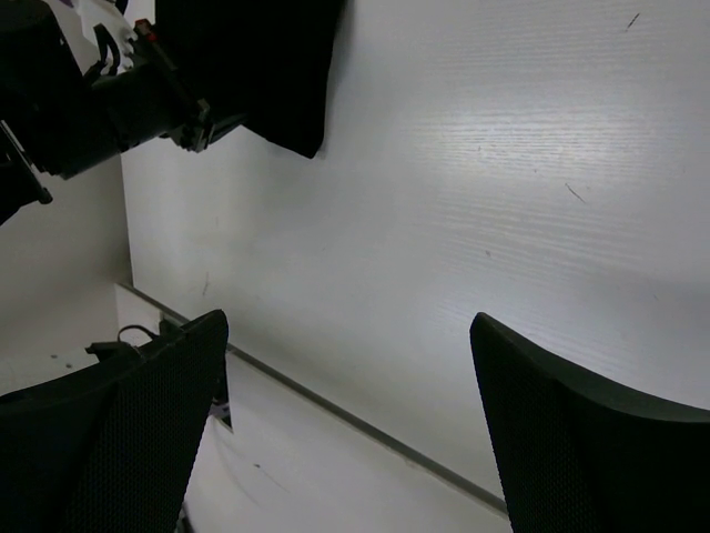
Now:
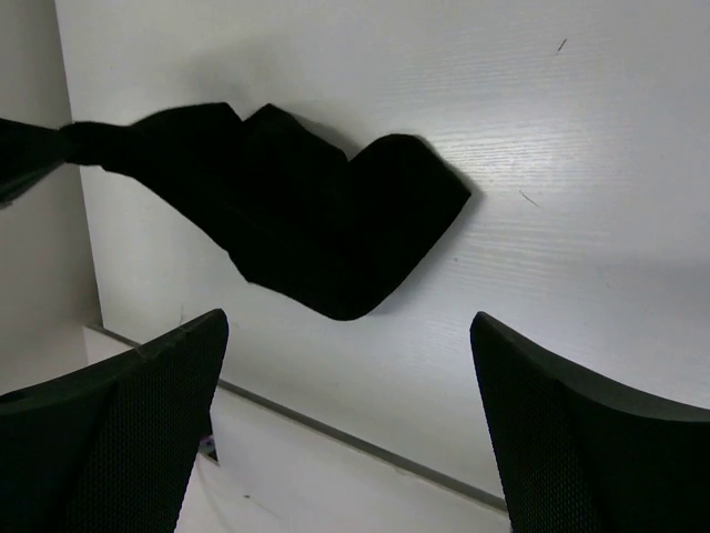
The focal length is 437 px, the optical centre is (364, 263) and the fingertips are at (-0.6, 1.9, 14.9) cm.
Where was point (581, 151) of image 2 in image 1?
[641, 144]
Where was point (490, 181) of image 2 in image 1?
[534, 171]
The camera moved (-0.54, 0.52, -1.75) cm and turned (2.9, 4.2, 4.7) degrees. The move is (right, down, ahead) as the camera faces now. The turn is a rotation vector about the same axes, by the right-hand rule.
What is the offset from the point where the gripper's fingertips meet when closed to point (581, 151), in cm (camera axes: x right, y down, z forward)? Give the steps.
In image 1: (641, 144)
Lens distortion: small
Corrected for the turn = (641, 144) rotated by (-2.9, -4.2, -4.7) degrees = (586, 152)
Shift in x = 586 − 581 = 5 px, too small to triangulate
Depth ≈ 27.7 cm
Right of the camera ≈ 13.9 cm
Down from the camera ≈ -7.2 cm
From the fingertips = (right, down, depth) − fingertips = (13.9, -7.2, 27.7) − (-0.6, 1.9, 14.9) = (14.5, -9.1, 12.8) cm
If I closed now, would that point be between the fingertips? no
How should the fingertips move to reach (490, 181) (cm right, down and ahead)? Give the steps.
In image 1: (534, 171)
Lens distortion: small
Corrected for the turn = (534, 171) rotated by (-2.9, -4.2, -4.7) degrees = (490, 184)
Shift in y = 184 − 181 = 3 px, too small to triangulate
Depth ≈ 31.6 cm
Right of the camera = (x − centre x) × depth / focal length = (490 − 364) × 31.6 / 437 = 9.1 cm
Down from the camera = (y − centre y) × depth / focal length = (181 − 263) × 31.6 / 437 = -5.9 cm
From the fingertips = (right, down, depth) − fingertips = (9.1, -5.9, 31.6) − (-0.6, 1.9, 14.9) = (9.7, -7.8, 16.7) cm
If I closed now, would that point be between the fingertips? no
